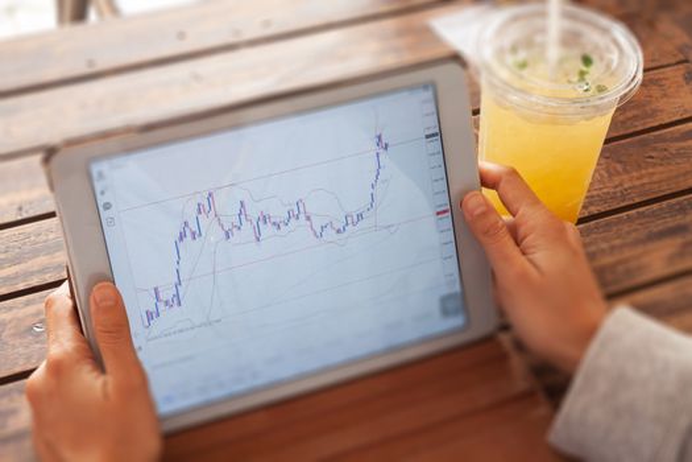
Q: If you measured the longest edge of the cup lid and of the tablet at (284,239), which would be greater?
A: The tablet.
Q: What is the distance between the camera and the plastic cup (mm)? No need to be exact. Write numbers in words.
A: Seven hundred seventeen millimetres.
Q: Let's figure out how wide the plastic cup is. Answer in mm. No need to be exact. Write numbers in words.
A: Eighty-five millimetres.
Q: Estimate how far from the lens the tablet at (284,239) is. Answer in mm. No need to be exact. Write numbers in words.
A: Six hundred sixty-four millimetres.
